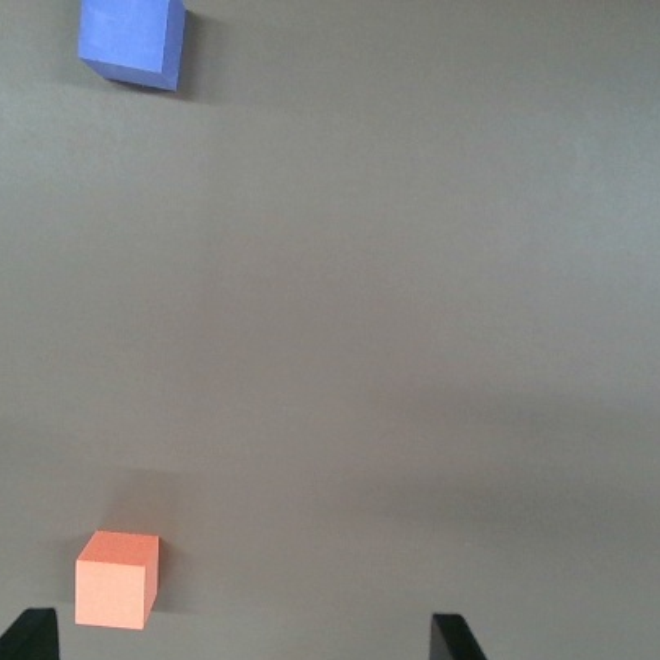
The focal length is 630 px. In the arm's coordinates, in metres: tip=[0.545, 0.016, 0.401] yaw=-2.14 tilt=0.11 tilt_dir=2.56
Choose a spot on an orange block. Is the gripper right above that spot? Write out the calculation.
Orange block: pixel (115, 562)
Spot straight below the gripper: (275, 357)
Offset right in the picture ≈ -0.141 m
Offset up in the picture ≈ -0.171 m
Picture right, in the arm's axes = (cos(yaw), sin(yaw)) = (cos(-2.14), sin(-2.14)) = (-0.539, -0.842)
Picture up, in the arm's axes = (-sin(yaw), cos(yaw)) = (0.842, -0.539)
Move = offset right × picture right + offset up × picture up = -0.141 × (-0.539, -0.842) + (-0.171) × (0.842, -0.539) = (-0.068, 0.211) m
Target = tip + move = (0.545, 0.016) + (-0.068, 0.211) = (0.477, 0.227) m
Length of the move = √((-0.068)² + 0.211²) = 0.222 m
Lined up (within 0.02 m)? 0.222 ≥ 0.02, so no
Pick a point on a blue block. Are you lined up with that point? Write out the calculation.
Blue block: pixel (129, 41)
Spot straight below the gripper: (275, 357)
Offset right in the picture ≈ -0.097 m
Offset up in the picture ≈ 0.235 m
Picture right, in the arm's axes = (cos(yaw), sin(yaw)) = (cos(-2.14), sin(-2.14)) = (-0.539, -0.842)
Picture up, in the arm's axes = (-sin(yaw), cos(yaw)) = (0.842, -0.539)
Move = offset right × picture right + offset up × picture up = -0.097 × (-0.539, -0.842) + 0.235 × (0.842, -0.539) = (0.250, -0.045) m
Target = tip + move = (0.545, 0.016) + (0.250, -0.045) = (0.795, -0.029) m
Length of the move = √(0.250² + (-0.045)²) = 0.254 m
Lined up (within 0.02 m)? 0.254 ≥ 0.02, so no
